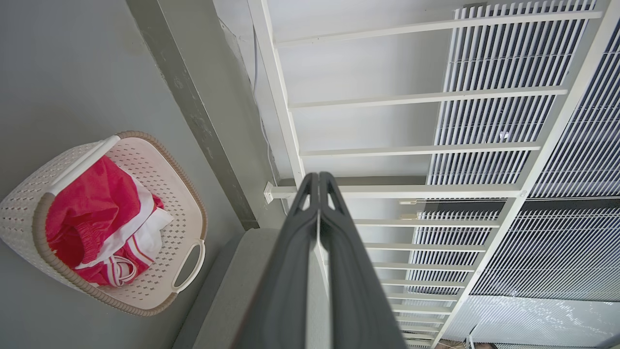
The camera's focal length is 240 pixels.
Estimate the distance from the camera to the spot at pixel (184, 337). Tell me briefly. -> Roughly 21.5 in.
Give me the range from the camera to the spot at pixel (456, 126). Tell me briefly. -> 31.2 in or so.
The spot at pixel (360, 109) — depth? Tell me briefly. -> 38.5 in, roughly.
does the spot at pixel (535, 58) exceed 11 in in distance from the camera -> yes
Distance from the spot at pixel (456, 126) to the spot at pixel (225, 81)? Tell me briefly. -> Best guess: 30.5 in.
